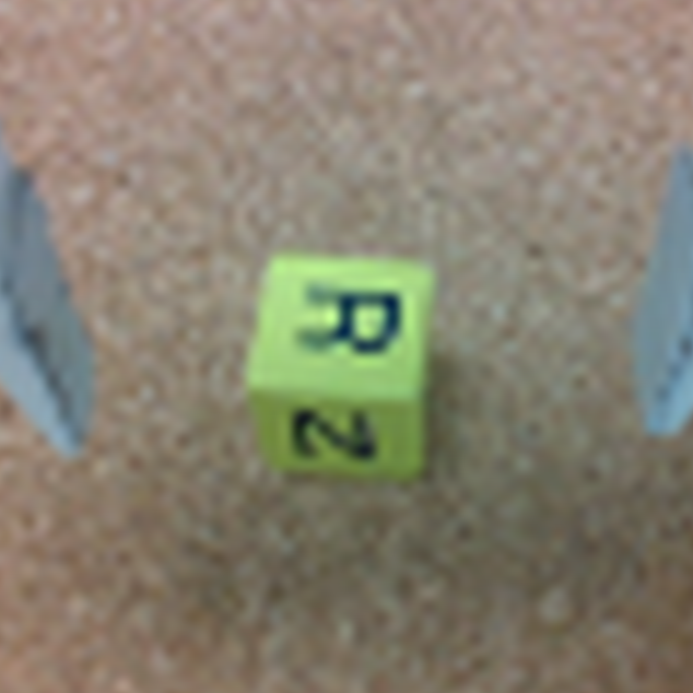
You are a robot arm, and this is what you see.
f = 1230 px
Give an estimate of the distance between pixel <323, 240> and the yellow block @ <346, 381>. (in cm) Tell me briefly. It's about 7.3 centimetres.
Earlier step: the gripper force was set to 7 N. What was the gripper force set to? The gripper force was set to 7 N.
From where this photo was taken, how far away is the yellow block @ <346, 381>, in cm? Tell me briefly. Its depth is about 24.2 centimetres.
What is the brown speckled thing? a cork-like surface
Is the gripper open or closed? open
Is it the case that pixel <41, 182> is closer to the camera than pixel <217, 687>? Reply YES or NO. NO.
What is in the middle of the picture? a yellow-green lettered cube
